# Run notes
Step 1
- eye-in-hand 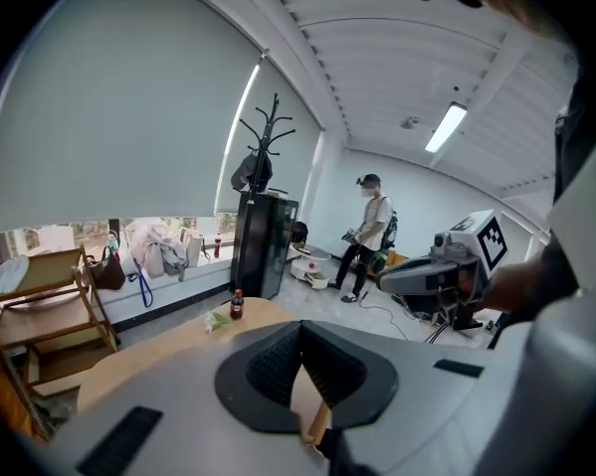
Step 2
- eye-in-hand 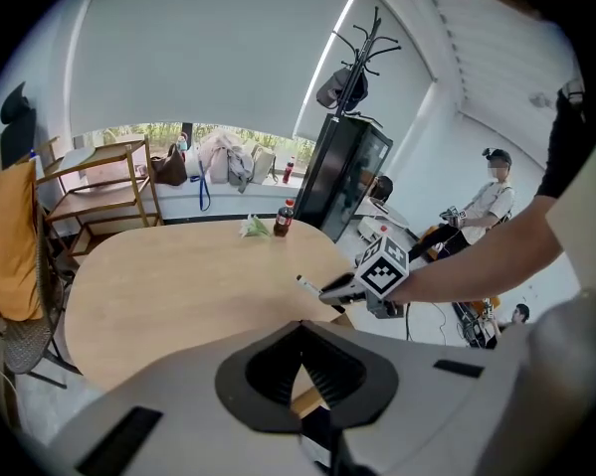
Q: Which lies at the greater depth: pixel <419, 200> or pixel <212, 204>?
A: Pixel <419, 200> sits farther back.
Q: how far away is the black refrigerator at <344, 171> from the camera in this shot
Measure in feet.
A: About 3.1 feet from the camera.
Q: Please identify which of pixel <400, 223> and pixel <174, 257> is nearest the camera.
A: Pixel <174, 257> is closer to the camera.
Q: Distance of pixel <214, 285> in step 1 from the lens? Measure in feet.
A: Depth: 4.3 feet.
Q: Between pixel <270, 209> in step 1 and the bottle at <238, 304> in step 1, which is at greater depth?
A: The farther one is pixel <270, 209> in step 1.
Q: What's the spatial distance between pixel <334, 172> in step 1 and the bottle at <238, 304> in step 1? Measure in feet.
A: Straight line: 10.6 feet.
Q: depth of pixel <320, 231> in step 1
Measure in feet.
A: About 11.2 feet from the camera.
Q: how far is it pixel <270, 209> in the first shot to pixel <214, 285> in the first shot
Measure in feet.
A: 3.0 feet
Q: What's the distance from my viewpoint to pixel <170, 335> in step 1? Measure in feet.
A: 1.4 feet from the camera.
